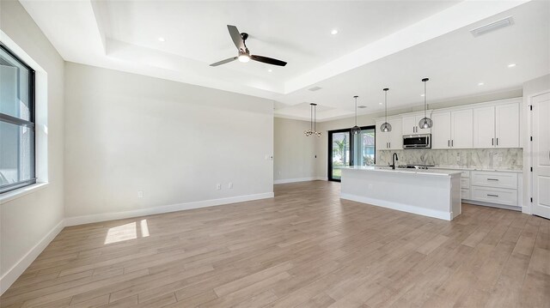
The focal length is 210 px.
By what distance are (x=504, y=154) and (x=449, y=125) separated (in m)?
1.35

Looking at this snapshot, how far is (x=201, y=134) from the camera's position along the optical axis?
4.94 m

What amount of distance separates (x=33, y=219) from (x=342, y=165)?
9.15 metres

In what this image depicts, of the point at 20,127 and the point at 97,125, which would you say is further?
the point at 97,125

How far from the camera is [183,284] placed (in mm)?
2035

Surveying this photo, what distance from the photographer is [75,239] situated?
120 inches

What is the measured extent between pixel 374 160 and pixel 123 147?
7.93 m

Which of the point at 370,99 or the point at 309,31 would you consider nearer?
the point at 309,31

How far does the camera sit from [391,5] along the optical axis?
2588mm

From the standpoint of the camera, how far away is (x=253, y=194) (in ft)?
19.0

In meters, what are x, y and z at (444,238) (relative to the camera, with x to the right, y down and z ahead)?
(2.51, 1.26, 3.10)

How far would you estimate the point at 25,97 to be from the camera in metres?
2.68

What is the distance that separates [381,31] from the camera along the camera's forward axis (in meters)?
3.14

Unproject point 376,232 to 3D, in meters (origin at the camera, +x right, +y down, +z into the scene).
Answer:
(1.64, 1.26, 3.38)

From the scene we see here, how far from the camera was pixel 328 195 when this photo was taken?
6383 millimetres

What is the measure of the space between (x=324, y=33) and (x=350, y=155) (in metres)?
6.62

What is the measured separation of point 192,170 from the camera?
482cm

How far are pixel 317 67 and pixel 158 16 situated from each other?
299 centimetres

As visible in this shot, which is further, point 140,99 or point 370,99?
point 370,99

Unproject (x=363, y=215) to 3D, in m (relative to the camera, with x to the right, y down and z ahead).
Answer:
(1.79, 1.26, 4.27)

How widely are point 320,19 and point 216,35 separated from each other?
5.33ft

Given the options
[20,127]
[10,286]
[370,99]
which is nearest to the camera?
[10,286]

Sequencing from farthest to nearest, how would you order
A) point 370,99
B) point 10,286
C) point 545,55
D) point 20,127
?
point 370,99
point 545,55
point 20,127
point 10,286
